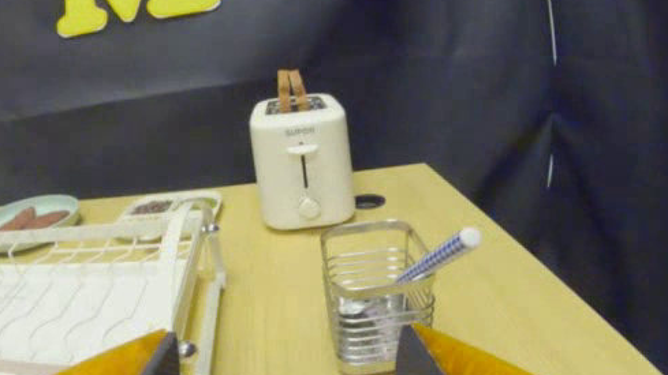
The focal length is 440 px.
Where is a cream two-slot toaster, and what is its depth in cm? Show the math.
Location: (298, 135)
Endpoints: (255, 166), (348, 156)
Apparent size = sqrt((348 - 255)^2 + (166 - 156)^2) = 94 px
Actual size ≈ 11.9 cm
Depth = focal length * actual size / apparent size = 440 * 11.9 / 94 = 55.7 cm
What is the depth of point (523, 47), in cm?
82.8
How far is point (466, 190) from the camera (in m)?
0.916
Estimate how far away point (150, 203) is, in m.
0.730
